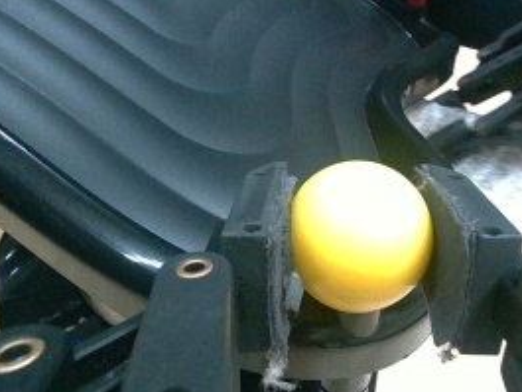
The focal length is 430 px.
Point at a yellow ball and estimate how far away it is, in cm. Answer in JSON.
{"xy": [361, 229], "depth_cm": 8.5}
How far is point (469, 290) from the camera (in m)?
0.075
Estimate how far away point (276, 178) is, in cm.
9.4
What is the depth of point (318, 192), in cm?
9.2
